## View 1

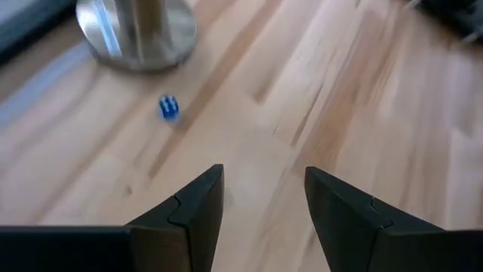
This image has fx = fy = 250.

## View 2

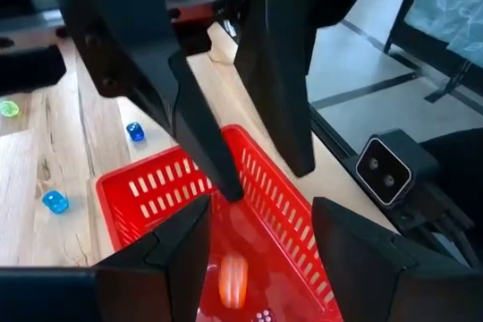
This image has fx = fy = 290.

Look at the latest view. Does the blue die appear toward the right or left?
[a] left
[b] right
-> [a] left
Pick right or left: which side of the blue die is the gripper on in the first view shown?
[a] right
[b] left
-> [a] right
